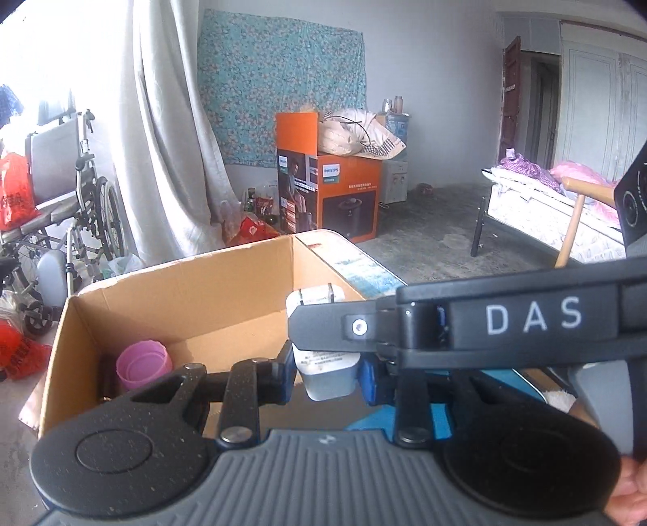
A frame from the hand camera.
[request] Check if the white plug-in charger at [326, 364] is closer to camera than the open cardboard box at [182, 291].
[reply] yep
[request] Where along the depth axis is the pink plastic cup at [142, 364], counting from the camera (metres)? Leave out the unit.
[reply] 0.324
[request] I need to know which is nearer the camera, the point at [282, 216] or the point at [75, 365].
[reply] point at [75, 365]
[request] what's the gap in depth from the point at [152, 82] to the point at [419, 135]
Use metres. Leave out the unit.
[reply] 1.597
[request] Depth to the point at [417, 103], please. Use metres. Leave out the unit.
[reply] 2.295
[request] How far away does the point at [219, 473] sit from the point where this was shot (metres)? Leave out the unit.
[reply] 0.046
[request] How far away does the point at [416, 207] sit from the point where this was shot (metres)? Leave out the unit.
[reply] 2.292
[request] How far from the point at [282, 216] is the pink plastic cup at [142, 364] (metres)? Leave out the unit.
[reply] 1.606
